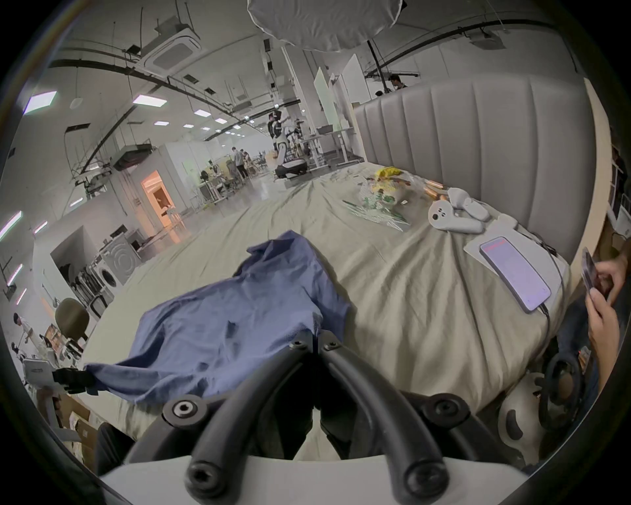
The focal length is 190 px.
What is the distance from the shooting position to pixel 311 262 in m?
0.395

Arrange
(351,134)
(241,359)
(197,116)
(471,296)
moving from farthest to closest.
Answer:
1. (197,116)
2. (351,134)
3. (241,359)
4. (471,296)

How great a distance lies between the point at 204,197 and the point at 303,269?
6.912m

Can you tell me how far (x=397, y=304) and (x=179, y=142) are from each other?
8.337 m

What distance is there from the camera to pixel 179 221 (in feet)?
17.172

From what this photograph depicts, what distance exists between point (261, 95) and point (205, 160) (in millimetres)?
3334

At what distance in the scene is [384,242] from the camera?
1.270 feet

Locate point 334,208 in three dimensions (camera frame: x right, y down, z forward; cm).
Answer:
(6.2, -14.5, 60.5)

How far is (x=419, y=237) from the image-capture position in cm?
35.8

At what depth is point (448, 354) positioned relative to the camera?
170mm

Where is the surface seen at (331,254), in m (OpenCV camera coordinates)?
(0.035, 0.005, 0.413)

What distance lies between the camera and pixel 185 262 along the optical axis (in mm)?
680

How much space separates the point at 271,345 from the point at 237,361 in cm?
7.6

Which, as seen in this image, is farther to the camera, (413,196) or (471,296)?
(413,196)

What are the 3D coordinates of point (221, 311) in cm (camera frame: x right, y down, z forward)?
(-21.0, 13.0, 36.9)

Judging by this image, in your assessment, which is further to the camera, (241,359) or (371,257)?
(371,257)

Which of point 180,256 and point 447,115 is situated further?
point 180,256

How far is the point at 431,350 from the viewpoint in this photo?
185 mm

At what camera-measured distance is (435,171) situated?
1.669 feet

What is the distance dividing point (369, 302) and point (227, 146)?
303.58 inches

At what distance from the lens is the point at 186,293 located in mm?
467

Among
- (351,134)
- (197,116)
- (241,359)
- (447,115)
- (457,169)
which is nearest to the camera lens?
(241,359)

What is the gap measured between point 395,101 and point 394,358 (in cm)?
79.1
